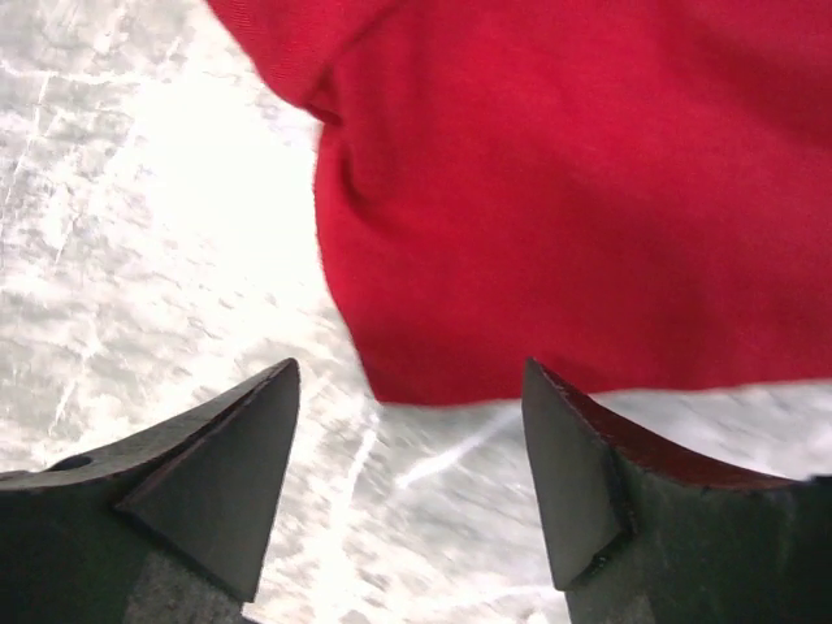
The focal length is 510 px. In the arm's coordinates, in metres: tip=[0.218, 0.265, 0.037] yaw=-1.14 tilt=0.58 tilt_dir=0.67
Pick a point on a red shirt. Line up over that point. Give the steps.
Red shirt: at (546, 195)
Where the gripper would land: (422, 343)
Gap right in the image ≈ 0.037 m
Gap up in the image ≈ 0.049 m
Image right, in the arm's axes = (cos(yaw), sin(yaw)) = (cos(-1.14), sin(-1.14)) = (0.418, -0.909)
Image up, in the arm's axes = (-sin(yaw), cos(yaw)) = (0.909, 0.418)
Move = gap right × image right + gap up × image up = 0.037 × (0.418, -0.909) + 0.049 × (0.909, 0.418) = (0.060, -0.013) m
Goal = tip + move = (0.218, 0.265) + (0.060, -0.013) = (0.278, 0.252) m
Length of the move = √(0.060² + (-0.013)²) = 0.061 m
Lined up to begin with (within 0.02 m)? 0.061 ≥ 0.02, so no
